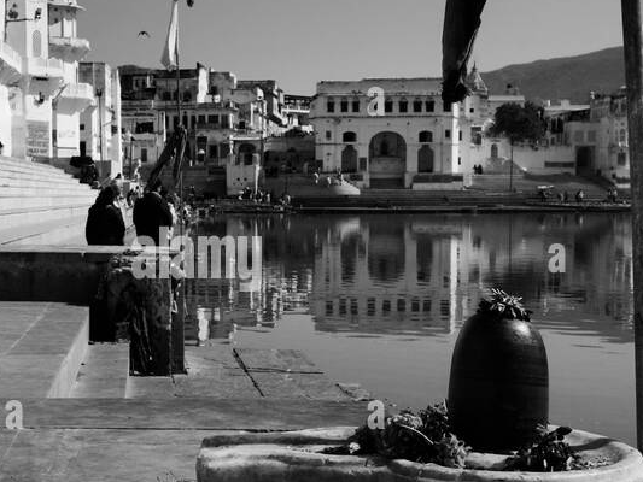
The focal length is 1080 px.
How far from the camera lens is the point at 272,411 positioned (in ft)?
20.6

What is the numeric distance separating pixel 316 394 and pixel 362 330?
10703mm

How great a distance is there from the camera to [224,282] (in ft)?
94.4

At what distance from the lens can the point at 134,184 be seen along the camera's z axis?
42.3 meters

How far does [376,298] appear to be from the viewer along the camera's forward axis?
84.3ft

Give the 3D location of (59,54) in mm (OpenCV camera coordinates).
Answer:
(-16584, -11784, 68087)

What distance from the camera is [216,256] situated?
3343 centimetres

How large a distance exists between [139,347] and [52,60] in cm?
5425

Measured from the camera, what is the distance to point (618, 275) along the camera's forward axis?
31915 mm

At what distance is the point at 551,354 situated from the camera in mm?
15875

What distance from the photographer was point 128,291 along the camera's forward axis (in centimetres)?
1106

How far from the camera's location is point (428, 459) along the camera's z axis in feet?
10.6

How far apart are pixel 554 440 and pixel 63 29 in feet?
229

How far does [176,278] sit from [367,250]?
111 feet

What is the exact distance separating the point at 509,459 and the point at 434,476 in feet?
1.23

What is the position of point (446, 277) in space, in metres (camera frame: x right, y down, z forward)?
(3.52, 1.08, 31.60)

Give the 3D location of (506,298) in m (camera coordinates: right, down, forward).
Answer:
(0.59, 0.19, 3.61)
